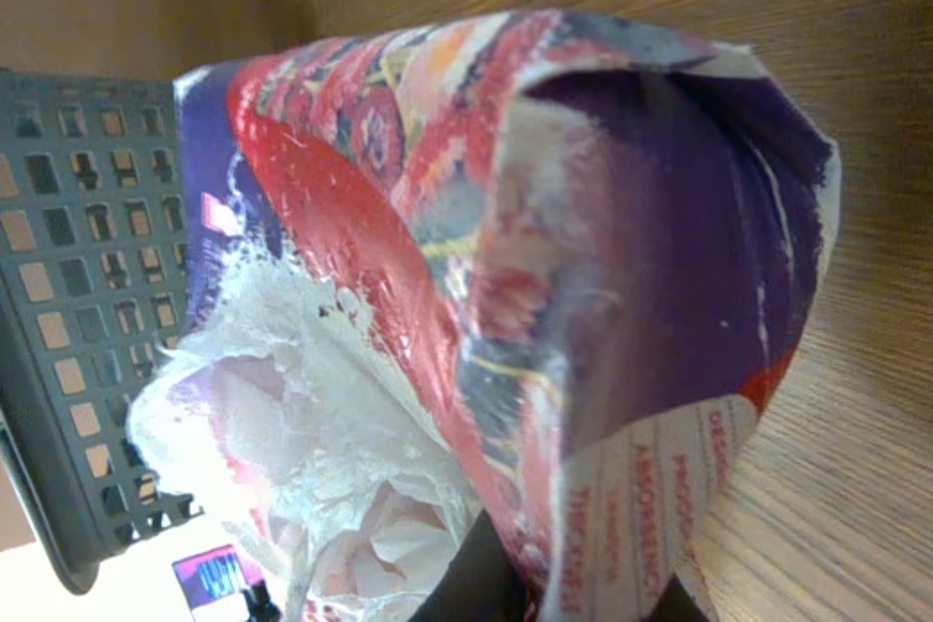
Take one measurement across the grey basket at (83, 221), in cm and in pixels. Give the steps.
Actual span ≈ 38.5 cm
Opposite edges: (76, 80), (93, 579)
Apparent span = √((93 - 76)² + (579 - 80)²) = 499 px
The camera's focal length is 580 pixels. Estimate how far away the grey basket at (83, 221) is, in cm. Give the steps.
Depth = focal length · actual span / apparent span = 580 · 38.5 / 499 = 44.7 cm
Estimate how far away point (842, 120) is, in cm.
12.3
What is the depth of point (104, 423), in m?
0.438
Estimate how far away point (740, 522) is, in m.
0.175
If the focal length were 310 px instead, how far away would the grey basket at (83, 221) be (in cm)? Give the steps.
Depth = focal length · actual span / apparent span = 310 · 38.5 / 499 = 23.9 cm
